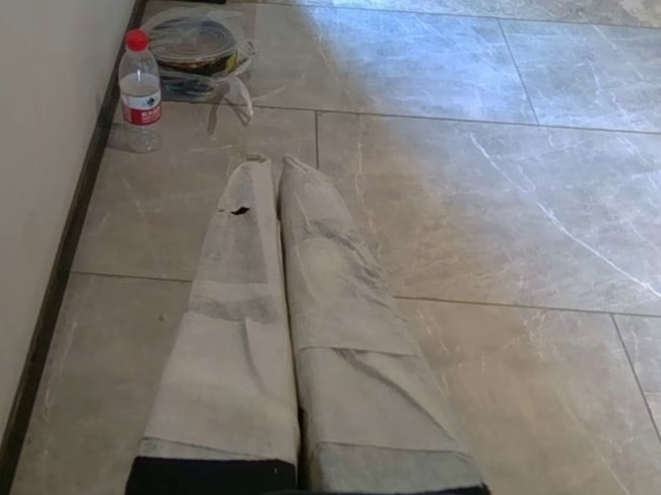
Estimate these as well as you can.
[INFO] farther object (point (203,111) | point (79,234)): Point (203,111).
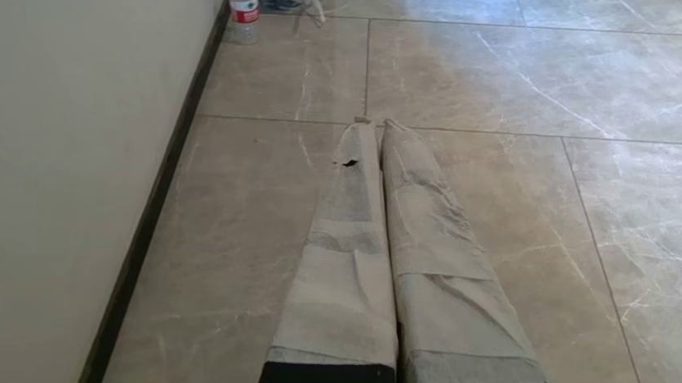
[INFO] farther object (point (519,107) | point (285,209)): Point (519,107).
